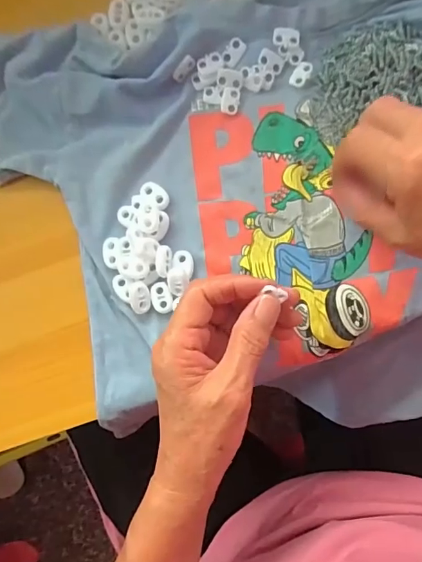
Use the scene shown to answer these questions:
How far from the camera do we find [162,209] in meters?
0.337

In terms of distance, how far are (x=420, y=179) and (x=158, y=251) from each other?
17.4 centimetres

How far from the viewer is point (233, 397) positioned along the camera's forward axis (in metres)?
0.247

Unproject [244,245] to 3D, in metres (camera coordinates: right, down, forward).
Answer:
(0.025, -0.024, 0.333)

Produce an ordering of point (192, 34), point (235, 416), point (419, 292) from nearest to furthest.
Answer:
point (235, 416), point (419, 292), point (192, 34)

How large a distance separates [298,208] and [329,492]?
229 mm

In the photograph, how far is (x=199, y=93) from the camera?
350 millimetres

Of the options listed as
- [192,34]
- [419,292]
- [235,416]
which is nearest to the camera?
[235,416]

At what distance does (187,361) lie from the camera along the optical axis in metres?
0.256

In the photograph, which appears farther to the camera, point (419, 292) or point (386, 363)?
point (386, 363)

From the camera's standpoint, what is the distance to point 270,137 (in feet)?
1.119

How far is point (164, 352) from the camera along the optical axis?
0.853 ft

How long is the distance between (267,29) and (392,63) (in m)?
0.090

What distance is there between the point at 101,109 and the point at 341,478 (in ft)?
1.157

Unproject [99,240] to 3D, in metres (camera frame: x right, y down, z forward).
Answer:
(-0.081, -0.027, 0.341)

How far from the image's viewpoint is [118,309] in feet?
1.097

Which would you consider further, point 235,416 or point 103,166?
point 103,166

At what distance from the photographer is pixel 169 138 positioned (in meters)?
0.350

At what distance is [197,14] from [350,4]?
0.107m

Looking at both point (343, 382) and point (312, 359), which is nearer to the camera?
point (312, 359)

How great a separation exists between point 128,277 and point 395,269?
0.190 metres

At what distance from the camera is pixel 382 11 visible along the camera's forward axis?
1.110 ft

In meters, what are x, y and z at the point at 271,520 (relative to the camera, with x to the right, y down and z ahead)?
(0.050, 0.201, 0.353)
